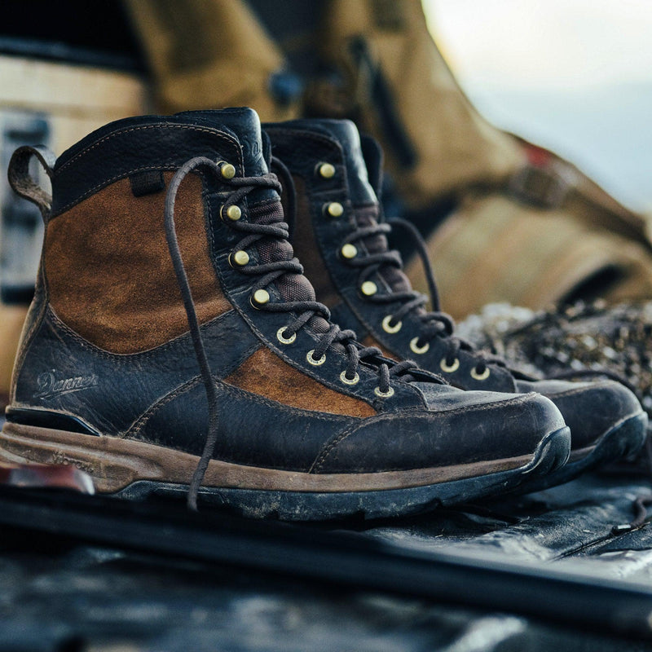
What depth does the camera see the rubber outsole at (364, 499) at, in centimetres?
66.8 centimetres
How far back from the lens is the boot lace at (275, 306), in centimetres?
69.4 centimetres
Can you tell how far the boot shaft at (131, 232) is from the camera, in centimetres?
69.5 centimetres
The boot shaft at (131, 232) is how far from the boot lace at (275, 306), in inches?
3.3 inches
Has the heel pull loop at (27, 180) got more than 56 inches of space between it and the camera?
no
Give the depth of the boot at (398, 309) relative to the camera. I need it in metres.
0.790 metres
